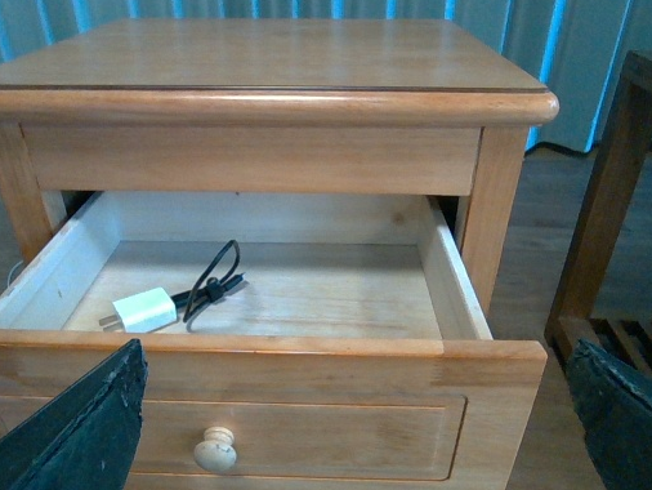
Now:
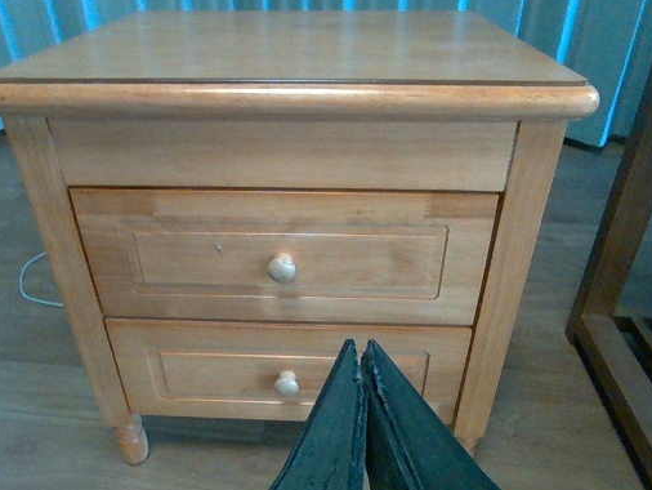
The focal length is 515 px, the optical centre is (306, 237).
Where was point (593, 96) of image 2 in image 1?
[553, 102]
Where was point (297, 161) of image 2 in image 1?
[267, 166]
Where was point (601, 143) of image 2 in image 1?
[586, 149]
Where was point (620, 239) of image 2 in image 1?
[595, 243]
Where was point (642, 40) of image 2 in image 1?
[625, 49]
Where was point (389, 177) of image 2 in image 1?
[357, 181]
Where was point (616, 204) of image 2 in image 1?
[591, 209]
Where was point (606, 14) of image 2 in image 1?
[590, 23]
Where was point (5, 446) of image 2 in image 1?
out of view
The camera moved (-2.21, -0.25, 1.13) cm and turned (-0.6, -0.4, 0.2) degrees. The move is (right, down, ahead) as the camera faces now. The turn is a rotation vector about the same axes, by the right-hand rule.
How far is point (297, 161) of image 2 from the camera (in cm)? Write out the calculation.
Same point in image 1: (267, 166)
Lens distortion: small
Without the rotation = (267, 166) rotated by (0.6, 0.4, -0.2) degrees = (270, 161)
Shift in x = 270 - 297 = -27 px
Pixels from centre = 270 - 306 = -36 px
Depth = (focal length * move right - pixels from centre * move ahead) / shift = (515 * (-2.21) - (-36) * 1.13) / (-27) = (-1138.15 - (-40.68)) / (-27) = -1097.47 / (-27) = 40.6 cm
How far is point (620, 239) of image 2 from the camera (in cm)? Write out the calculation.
Same point in image 1: (595, 243)
Lens distortion: small
Without the rotation = (595, 243) rotated by (0.6, 0.4, -0.2) degrees = (600, 237)
Shift in x = 600 - 620 = -20 px
Pixels from centre = 600 - 306 = 294 px
Depth = (focal length * move right - pixels from centre * move ahead) / shift = (515 * (-2.21) - 294 * 1.13) / (-20) = (-1138.15 - 332.22) / (-20) = -1470.37 / (-20) = 73.5 cm
